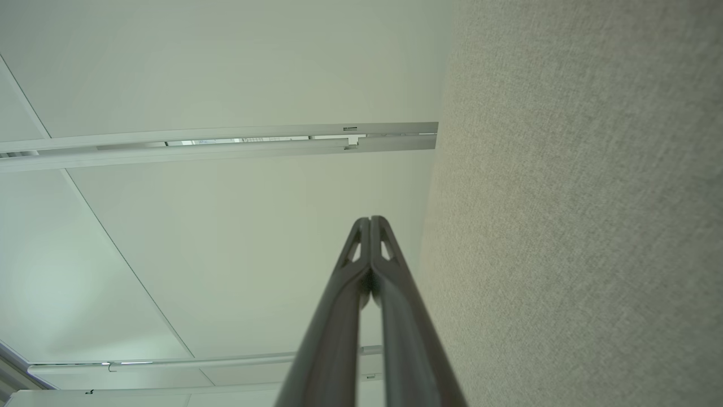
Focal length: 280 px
What is the distance between the spot at <492, 302> and the spot at <553, 324>, measured point to point (centimetres)? Answer: 7.2
What is the distance between the spot at <491, 173> and the spot at <488, 262>, measured point to point (centimetres)? Answer: 7.9
What is the distance between the spot at <611, 211> and the spot at <508, 118>, measured point to point (centimetres)? Answer: 10.8
Please determine whether the spot at <491, 173> is closer to the camera than the spot at <553, 324>. Answer yes or no. Answer: No.
i need the depth for the spot at <488, 262>
Measure in centimetres. Answer: 25.1
Depth ordering question: the spot at <535, 303> in front of the spot at <611, 211> relative to the camera? Answer yes or no. Answer: No.
